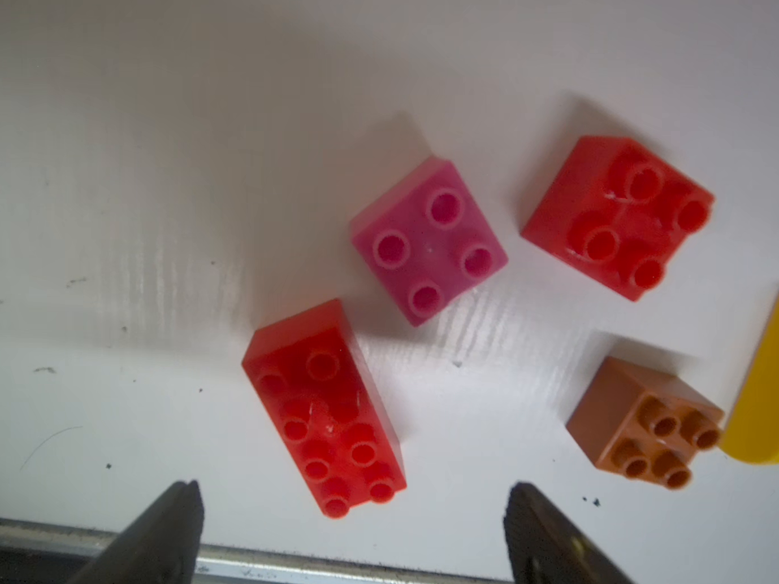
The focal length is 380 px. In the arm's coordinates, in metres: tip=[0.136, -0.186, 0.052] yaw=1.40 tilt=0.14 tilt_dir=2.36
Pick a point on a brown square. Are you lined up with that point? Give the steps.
Brown square: pixel (645, 420)
Spot straight below the gripper: (347, 432)
Error right in the picture ~ 0.095 m
Error up in the picture ~ 0.001 m
Picture right, in the arm's axes = (cos(yaw), sin(yaw)) = (cos(1.40), sin(1.40)) = (0.170, 0.985)
Picture up, in the arm's axes = (-sin(yaw), cos(yaw)) = (-0.985, 0.170)
Move = error right * picture right + error up * picture up = 0.095 * (0.170, 0.985) + 0.001 * (-0.985, 0.170) = (0.015, 0.094) m
Target = tip + move = (0.136, -0.186) + (0.015, 0.094) = (0.151, -0.092) m
Length of the move = sqrt(0.015**2 + 0.094**2) = 0.095 m
Lined up (within 0.02 m)? 0.095 >= 0.02, so no
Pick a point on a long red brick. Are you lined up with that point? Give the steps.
Long red brick: pixel (323, 408)
Spot straight below the gripper: (347, 432)
Error right in the picture ~ -0.007 m
Error up in the picture ~ 0.007 m
Picture right, in the arm's axes = (cos(yaw), sin(yaw)) = (cos(1.40), sin(1.40)) = (0.170, 0.985)
Picture up, in the arm's axes = (-sin(yaw), cos(yaw)) = (-0.985, 0.170)
Move = error right * picture right + error up * picture up = -0.007 * (0.170, 0.985) + 0.007 * (-0.985, 0.170) = (-0.008, -0.006) m
Target = tip + move = (0.136, -0.186) + (-0.008, -0.006) = (0.128, -0.192) m
Length of the move = sqrt((-0.008)**2 + (-0.006)**2) = 0.010 m
Lined up (within 0.02 m)? 0.010 < 0.02, so yes
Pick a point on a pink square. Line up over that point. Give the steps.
Pink square: pixel (429, 241)
Spot straight below the gripper: (347, 432)
Error right in the picture ~ 0.022 m
Error up in the picture ~ 0.057 m
Picture right, in the arm's axes = (cos(yaw), sin(yaw)) = (cos(1.40), sin(1.40)) = (0.170, 0.985)
Picture up, in the arm's axes = (-sin(yaw), cos(yaw)) = (-0.985, 0.170)
Move = error right * picture right + error up * picture up = 0.022 * (0.170, 0.985) + 0.057 * (-0.985, 0.170) = (-0.052, 0.031) m
Target = tip + move = (0.136, -0.186) + (-0.052, 0.031) = (0.084, -0.155) m
Length of the move = sqrt((-0.052)**2 + 0.031**2) = 0.061 m
Lined up before the move (within 0.02 m)? 0.061 >= 0.02, so no
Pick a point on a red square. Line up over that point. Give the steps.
Red square: pixel (617, 214)
Spot straight below the gripper: (347, 432)
Error right in the picture ~ 0.070 m
Error up in the picture ~ 0.063 m
Picture right, in the arm's axes = (cos(yaw), sin(yaw)) = (cos(1.40), sin(1.40)) = (0.170, 0.985)
Picture up, in the arm's axes = (-sin(yaw), cos(yaw)) = (-0.985, 0.170)
Move = error right * picture right + error up * picture up = 0.070 * (0.170, 0.985) + 0.063 * (-0.985, 0.170) = (-0.050, 0.080) m
Target = tip + move = (0.136, -0.186) + (-0.050, 0.080) = (0.086, -0.106) m
Length of the move = sqrt((-0.050)**2 + 0.080**2) = 0.094 m
Lined up before the move (within 0.02 m)? 0.094 >= 0.02, so no
